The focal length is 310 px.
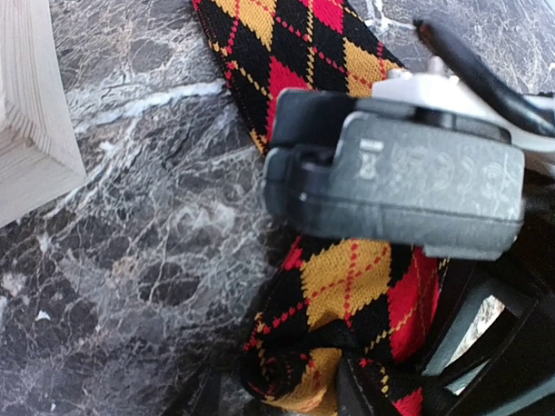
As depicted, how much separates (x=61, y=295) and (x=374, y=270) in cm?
10.9

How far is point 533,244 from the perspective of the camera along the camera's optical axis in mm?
70

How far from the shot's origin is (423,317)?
0.110m

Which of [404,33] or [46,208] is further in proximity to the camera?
[404,33]

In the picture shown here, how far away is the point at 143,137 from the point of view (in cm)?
9.8

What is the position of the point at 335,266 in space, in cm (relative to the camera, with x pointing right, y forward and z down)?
(2.0, 10.2, 2.0)

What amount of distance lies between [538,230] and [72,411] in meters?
0.166

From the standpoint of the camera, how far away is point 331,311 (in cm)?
10.4

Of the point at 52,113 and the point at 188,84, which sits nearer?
the point at 52,113

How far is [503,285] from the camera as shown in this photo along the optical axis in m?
0.077

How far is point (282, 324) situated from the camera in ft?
0.323

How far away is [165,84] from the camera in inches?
4.04

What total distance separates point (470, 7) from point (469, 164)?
0.220 meters

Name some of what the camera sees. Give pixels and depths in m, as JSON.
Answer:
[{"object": "small roll", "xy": [297, 364], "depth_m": 0.085}]

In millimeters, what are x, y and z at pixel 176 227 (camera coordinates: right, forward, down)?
(-33, 98, 6)

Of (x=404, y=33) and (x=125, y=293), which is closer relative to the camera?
(x=125, y=293)

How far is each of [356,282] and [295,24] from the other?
0.102m

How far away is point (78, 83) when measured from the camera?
0.306ft
